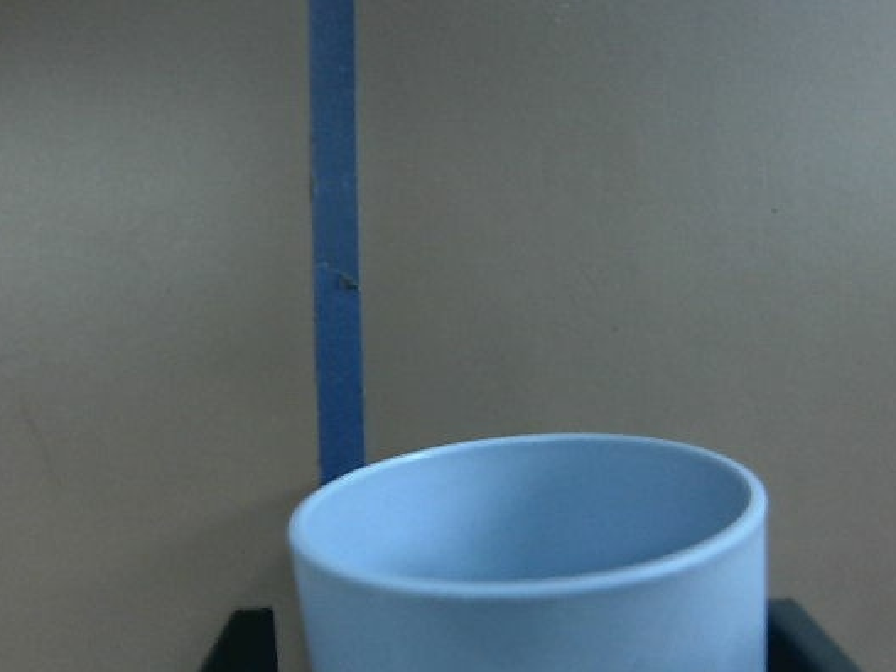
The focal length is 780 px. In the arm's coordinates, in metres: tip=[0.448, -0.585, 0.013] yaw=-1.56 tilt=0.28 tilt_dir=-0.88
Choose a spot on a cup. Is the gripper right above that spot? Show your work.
Cup: pixel (554, 586)
Where the gripper would land: (509, 622)
Offset right in the image ≈ -0.005 m (as if seen from straight overhead; perspective puts the point's pixel right of the landing spot)
Offset up in the image ≈ 0.017 m
Image right, in the arm's axes = (cos(yaw), sin(yaw)) = (cos(-1.56), sin(-1.56)) = (0.011, -1.000)
Image up, in the arm's axes = (-sin(yaw), cos(yaw)) = (1.000, 0.011)
Move = offset right × image right + offset up × image up = -0.005 × (0.011, -1.000) + 0.017 × (1.000, 0.011) = (0.017, 0.005) m
Goal = tip + move = (0.448, -0.585) + (0.017, 0.005) = (0.465, -0.580) m
Distance to move = √(0.017² + 0.005²) = 0.018 m
Lined up (within 0.02 m)? 0.018 < 0.02, so yes
